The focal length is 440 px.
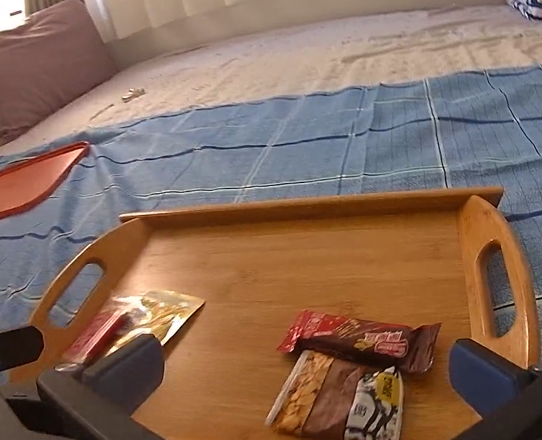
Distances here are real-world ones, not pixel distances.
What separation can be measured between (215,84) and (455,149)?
2.153 ft

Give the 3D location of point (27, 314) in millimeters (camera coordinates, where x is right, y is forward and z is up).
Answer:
(-237, 382, -88)

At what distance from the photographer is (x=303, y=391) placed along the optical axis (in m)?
0.235

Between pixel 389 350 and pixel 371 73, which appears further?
pixel 371 73

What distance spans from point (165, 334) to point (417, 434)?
186 millimetres

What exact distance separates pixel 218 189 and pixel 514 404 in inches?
18.02

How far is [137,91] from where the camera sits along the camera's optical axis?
1128mm

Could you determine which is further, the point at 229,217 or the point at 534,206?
the point at 229,217

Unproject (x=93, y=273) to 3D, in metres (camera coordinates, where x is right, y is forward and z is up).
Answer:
(-0.173, 0.412, -0.051)

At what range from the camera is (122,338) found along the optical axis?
12.38 inches

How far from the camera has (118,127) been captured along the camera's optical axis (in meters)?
0.860

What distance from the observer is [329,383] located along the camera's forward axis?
0.757ft

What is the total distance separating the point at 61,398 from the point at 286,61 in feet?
3.416

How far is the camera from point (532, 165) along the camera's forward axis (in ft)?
1.259

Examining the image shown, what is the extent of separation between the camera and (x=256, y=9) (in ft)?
4.859

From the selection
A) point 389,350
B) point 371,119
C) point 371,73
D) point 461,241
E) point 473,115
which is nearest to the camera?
point 389,350

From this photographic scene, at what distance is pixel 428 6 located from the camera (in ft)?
4.343

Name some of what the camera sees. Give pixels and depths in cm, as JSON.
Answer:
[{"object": "dark-brown bar", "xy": [365, 339], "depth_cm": 24.7}, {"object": "bamboo tray", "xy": [293, 256], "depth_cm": 35.8}]
